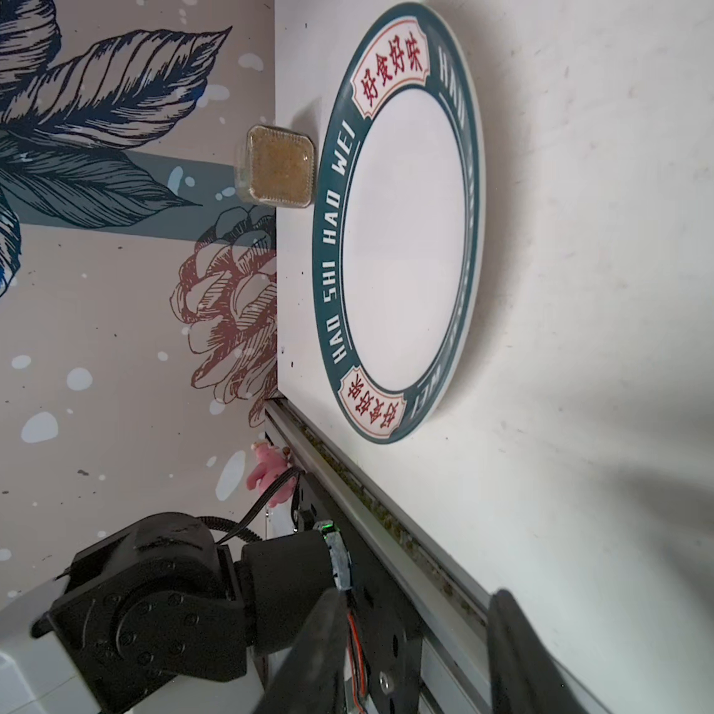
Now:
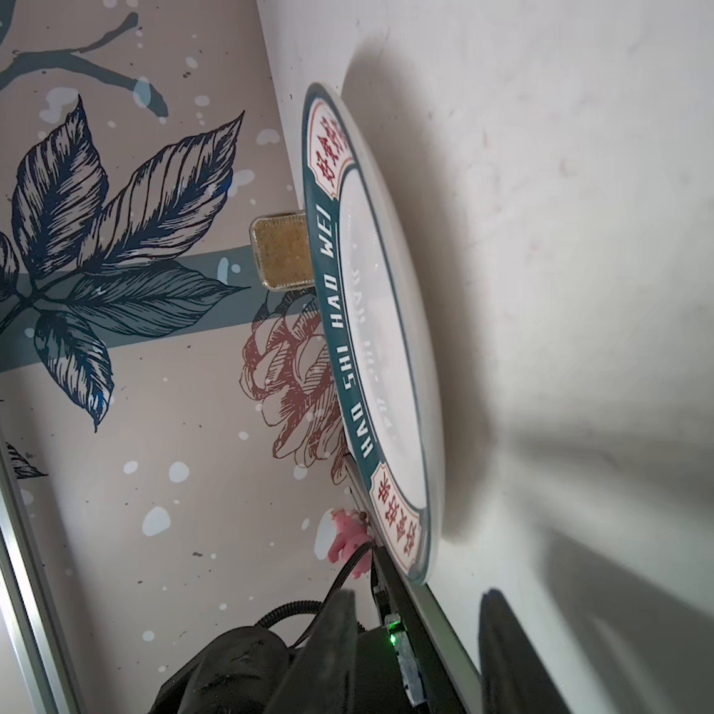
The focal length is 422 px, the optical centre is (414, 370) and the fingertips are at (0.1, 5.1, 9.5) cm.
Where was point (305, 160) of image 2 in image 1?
[348, 75]
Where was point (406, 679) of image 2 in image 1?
[336, 568]
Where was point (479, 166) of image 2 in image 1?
[555, 92]
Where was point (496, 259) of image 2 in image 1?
[552, 161]
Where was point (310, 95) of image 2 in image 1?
[393, 13]
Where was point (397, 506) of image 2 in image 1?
[372, 398]
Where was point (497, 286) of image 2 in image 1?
[551, 180]
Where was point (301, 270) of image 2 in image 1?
[287, 190]
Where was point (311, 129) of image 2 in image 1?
[373, 46]
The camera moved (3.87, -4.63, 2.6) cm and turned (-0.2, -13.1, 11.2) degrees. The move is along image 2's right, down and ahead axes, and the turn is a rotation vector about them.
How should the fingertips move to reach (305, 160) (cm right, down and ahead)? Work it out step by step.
Same point in image 1: (348, 75)
Lens distortion: small
Corrected for the turn = (348, 75) rotated by (0.2, 13.1, -11.2) degrees = (389, 89)
Shift in x = 389 − 305 = 84 px
Pixels from centre = 389 − 414 = -25 px
Depth = (focal length × move right − pixels from centre × move ahead) / shift = (422 × 3.87 − (-25) × 2.6) / 84 = (1633.14 − (-65)) / 84 = 1698.14 / 84 = 20.2 cm
Right of the camera ≈ -5.2 cm
Down from the camera ≈ -9.4 cm
Offset = (right, down, depth) − fingertips = (-5.2, -9.4, 20.2) − (0.1, 5.1, 9.5) = (-5.3, -14.5, 10.7) cm
Would closing now pinch that exact spot? no
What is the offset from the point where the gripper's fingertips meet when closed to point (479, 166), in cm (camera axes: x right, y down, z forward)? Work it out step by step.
Same point in image 1: (555, 92)
Lens distortion: small, but non-square pixels can throw off triangulation
Depth by eye ≈ 8.4 cm
Right of the camera ≈ 1.3 cm
Down from the camera ≈ -3.8 cm
Offset = (right, down, depth) − fingertips = (1.3, -3.8, 8.4) − (0.1, 5.1, 9.5) = (1.2, -8.9, -1.1) cm
Would closing now pinch that exact spot? no
